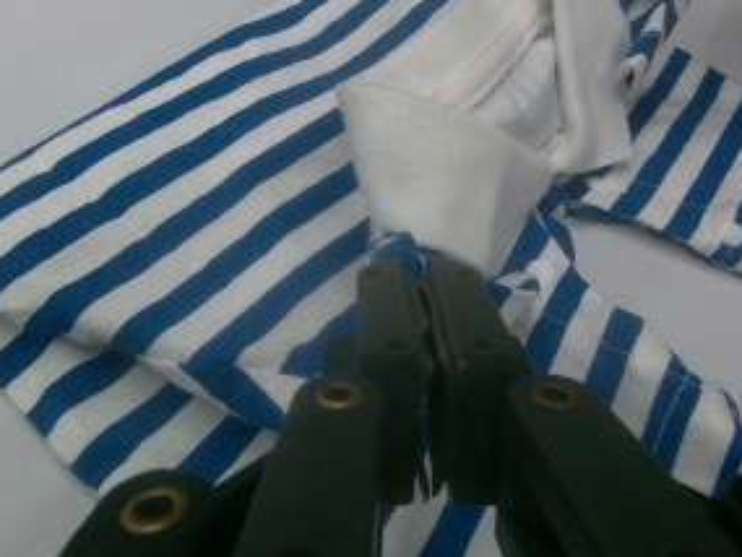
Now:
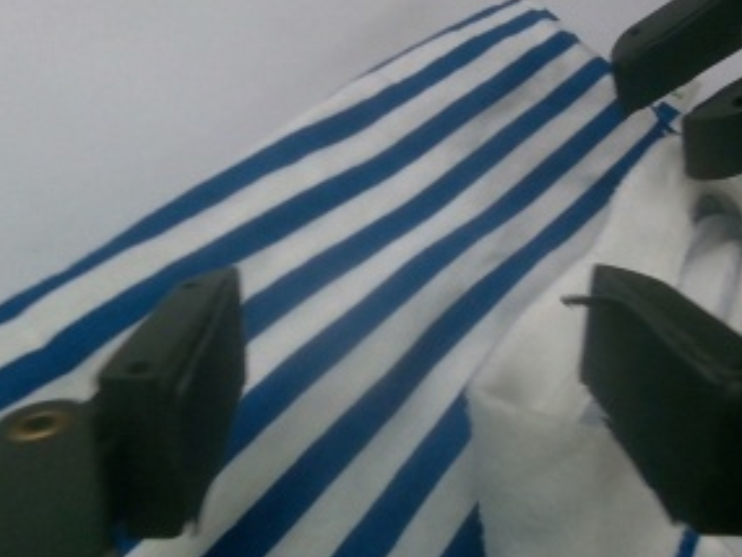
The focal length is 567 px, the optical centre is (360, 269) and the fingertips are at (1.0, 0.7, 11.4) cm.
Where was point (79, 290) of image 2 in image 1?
[75, 135]
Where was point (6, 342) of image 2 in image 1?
[23, 170]
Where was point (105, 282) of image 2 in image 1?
[94, 128]
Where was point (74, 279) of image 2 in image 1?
[70, 130]
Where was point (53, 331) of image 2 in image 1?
[56, 160]
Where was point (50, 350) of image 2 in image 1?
[54, 170]
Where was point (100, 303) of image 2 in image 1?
[91, 139]
